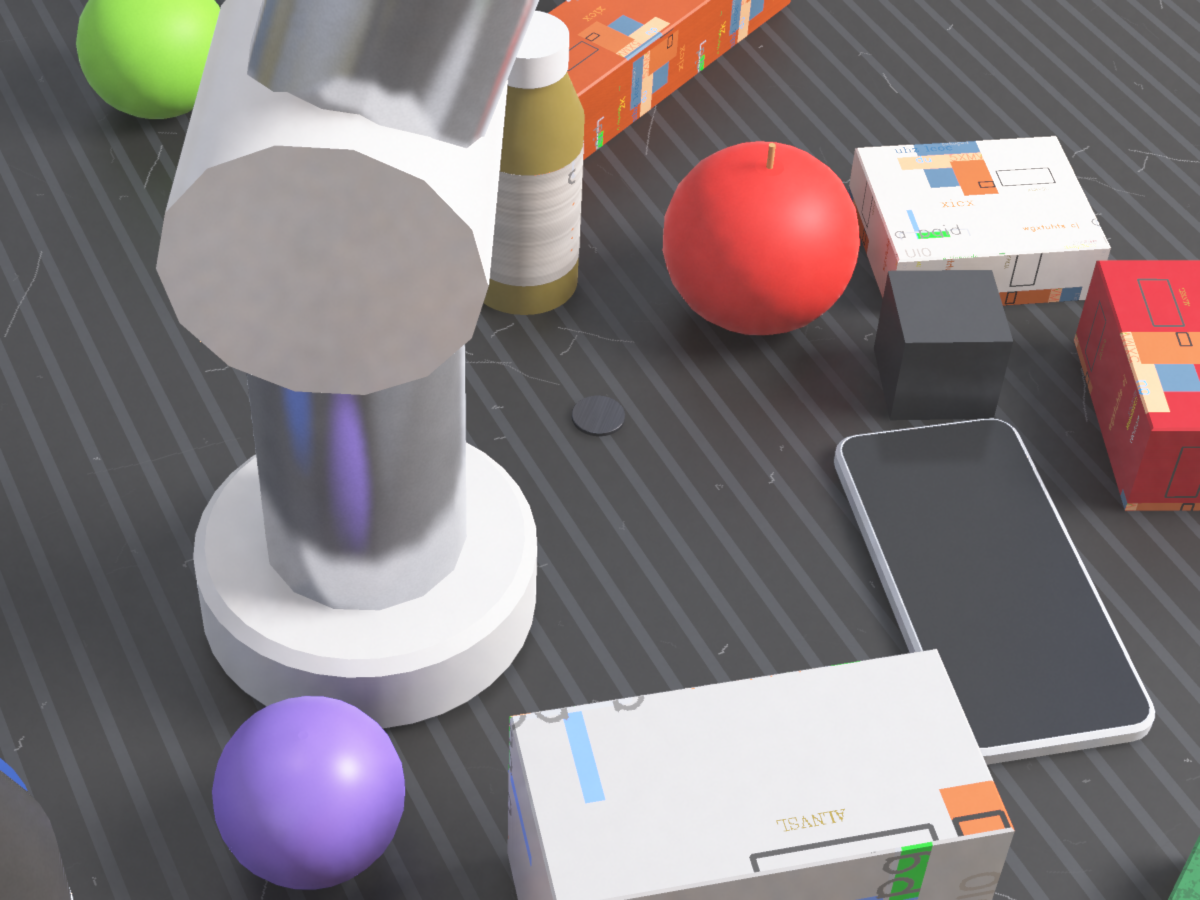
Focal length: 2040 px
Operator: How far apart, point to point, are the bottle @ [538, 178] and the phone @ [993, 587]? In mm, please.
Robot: Around 222 mm.
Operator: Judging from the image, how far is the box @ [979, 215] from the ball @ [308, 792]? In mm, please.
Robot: Around 380 mm.
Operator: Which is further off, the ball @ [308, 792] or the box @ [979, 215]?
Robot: The box.
